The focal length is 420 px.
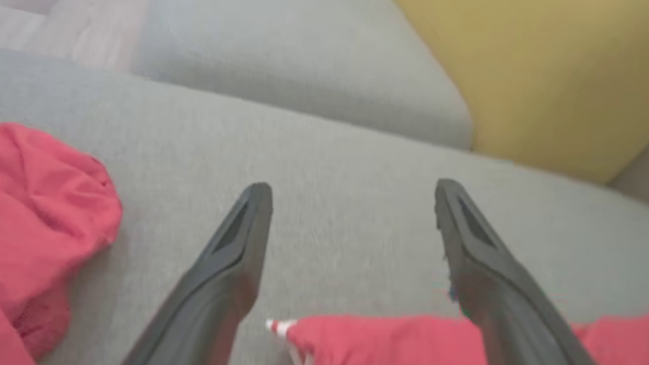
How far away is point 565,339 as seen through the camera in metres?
0.06

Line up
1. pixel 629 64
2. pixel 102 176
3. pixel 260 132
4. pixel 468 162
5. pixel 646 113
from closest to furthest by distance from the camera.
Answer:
pixel 102 176
pixel 260 132
pixel 468 162
pixel 629 64
pixel 646 113

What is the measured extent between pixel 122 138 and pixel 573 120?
672 millimetres

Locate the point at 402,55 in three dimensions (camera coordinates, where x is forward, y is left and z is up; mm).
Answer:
(742, -143, 233)

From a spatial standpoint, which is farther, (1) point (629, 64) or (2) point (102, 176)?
(1) point (629, 64)

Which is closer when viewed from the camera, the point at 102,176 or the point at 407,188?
the point at 102,176

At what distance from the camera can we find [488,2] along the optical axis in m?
0.81

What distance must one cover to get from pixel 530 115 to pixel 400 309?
54.1cm

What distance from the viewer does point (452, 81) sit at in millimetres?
864

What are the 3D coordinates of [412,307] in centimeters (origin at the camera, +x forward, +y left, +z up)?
(29.6, -6.3, -8.9)

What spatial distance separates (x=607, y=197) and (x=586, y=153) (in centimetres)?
15.0

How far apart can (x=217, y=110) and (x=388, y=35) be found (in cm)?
48.7

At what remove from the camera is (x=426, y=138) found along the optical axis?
0.68m

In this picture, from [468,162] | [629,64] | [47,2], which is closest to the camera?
[468,162]

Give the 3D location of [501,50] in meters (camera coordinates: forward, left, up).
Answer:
(0.755, -0.337, 0.251)

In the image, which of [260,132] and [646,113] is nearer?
[260,132]

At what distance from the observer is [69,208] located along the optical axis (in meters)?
0.23

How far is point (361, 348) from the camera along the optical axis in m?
0.22

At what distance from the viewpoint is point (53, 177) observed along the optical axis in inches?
9.41

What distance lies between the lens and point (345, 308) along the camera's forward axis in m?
0.28

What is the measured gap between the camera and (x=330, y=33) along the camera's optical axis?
26.48 inches

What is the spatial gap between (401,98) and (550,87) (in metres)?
0.25

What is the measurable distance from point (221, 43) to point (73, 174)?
36.5 centimetres
